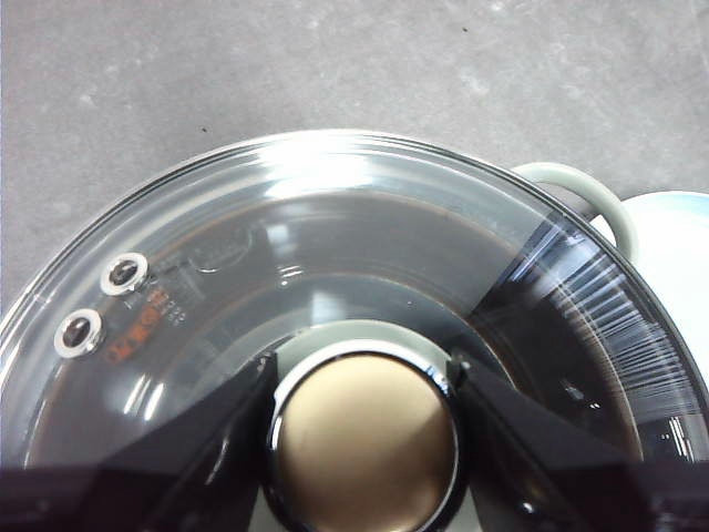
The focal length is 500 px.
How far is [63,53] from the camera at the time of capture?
387mm

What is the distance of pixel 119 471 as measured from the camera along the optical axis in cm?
6.5

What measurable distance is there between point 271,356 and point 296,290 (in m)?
0.054

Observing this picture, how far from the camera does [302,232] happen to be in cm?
17.8

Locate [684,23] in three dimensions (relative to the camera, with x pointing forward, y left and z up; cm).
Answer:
(44.0, -28.2, 21.3)

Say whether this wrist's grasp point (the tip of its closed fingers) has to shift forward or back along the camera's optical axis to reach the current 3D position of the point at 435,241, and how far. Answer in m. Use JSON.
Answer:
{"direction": "forward", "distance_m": 0.048}

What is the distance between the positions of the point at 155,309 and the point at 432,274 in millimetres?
96

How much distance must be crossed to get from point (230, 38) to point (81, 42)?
115mm

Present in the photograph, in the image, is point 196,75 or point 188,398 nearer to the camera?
point 188,398

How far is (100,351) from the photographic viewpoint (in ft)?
0.531

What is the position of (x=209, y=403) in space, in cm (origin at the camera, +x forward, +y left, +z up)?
(10.1, 3.0, -2.7)

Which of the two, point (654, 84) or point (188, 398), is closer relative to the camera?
point (188, 398)

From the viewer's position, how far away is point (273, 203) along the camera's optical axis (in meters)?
0.175

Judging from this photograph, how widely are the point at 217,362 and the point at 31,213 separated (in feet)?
0.802

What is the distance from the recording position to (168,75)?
38.3 cm

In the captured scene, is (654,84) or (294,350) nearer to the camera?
(294,350)

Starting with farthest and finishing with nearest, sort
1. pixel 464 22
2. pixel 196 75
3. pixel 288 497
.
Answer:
pixel 464 22 → pixel 196 75 → pixel 288 497

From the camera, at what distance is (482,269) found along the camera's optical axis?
18.0 cm

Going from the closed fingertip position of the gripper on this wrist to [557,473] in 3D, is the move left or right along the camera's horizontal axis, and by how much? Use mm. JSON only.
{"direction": "right", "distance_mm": 30}

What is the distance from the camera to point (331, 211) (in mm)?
178

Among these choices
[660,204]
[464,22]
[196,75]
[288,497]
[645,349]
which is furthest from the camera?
[464,22]

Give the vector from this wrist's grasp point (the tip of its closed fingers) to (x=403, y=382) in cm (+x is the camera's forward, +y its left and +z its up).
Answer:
(-2.4, -0.9, 0.2)

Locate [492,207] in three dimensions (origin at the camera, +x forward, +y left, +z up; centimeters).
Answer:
(17.7, -4.6, 2.1)

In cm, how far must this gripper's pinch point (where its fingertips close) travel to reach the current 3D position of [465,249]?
6.8

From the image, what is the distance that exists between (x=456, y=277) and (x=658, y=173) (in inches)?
11.03

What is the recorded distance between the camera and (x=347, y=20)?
0.416m
